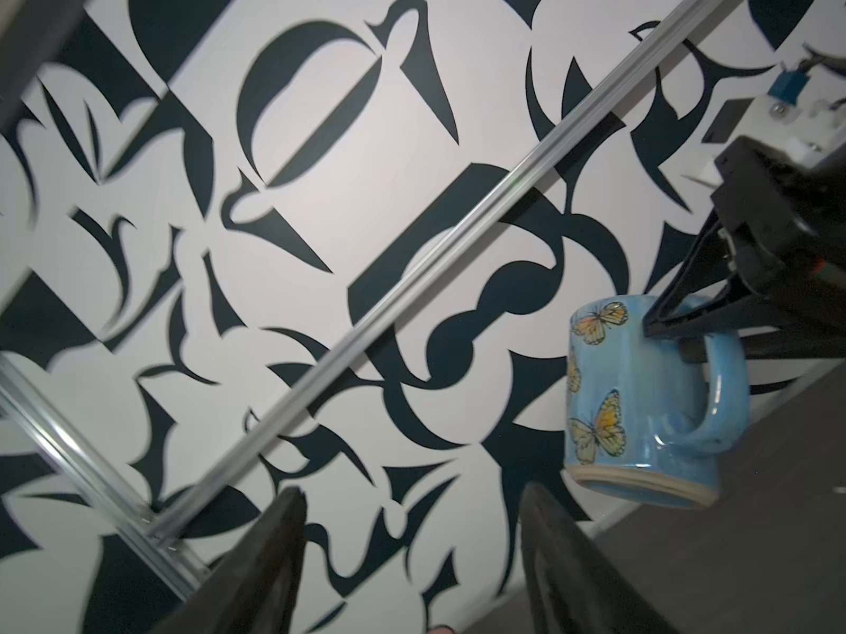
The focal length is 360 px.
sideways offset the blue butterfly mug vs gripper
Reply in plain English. It's 5.5 inches to the right.
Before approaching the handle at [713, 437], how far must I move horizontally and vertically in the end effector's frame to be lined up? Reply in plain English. The gripper should go 5.9 inches to the right and 1.8 inches down.
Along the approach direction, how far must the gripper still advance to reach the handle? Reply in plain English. Estimated 2.6 inches.
